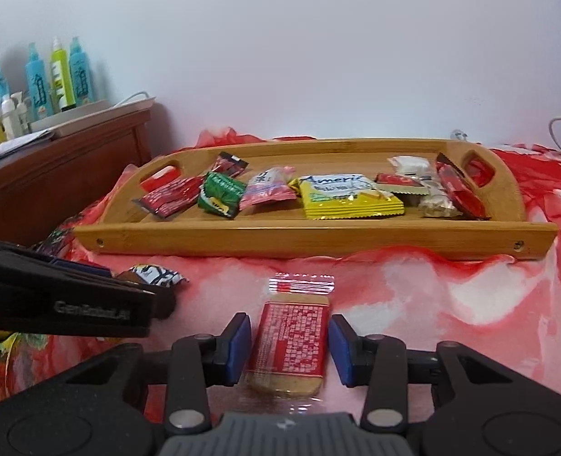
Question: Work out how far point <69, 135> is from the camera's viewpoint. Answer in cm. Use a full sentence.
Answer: Point <69, 135> has a depth from the camera of 46.8 cm.

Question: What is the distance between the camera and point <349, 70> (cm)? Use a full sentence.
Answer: From where the picture was taken, point <349, 70> is about 60.8 cm away.

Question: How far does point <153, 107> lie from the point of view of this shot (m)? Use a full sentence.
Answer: Looking through the camera, point <153, 107> is about 0.729 m away.

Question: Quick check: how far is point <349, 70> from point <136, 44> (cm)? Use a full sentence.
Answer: As the crow flies, point <349, 70> to point <136, 44> is 49.2 cm.

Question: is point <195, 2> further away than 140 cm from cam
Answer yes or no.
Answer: No.

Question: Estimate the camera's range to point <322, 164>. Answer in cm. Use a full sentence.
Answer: The range from the camera to point <322, 164> is 39.3 cm.

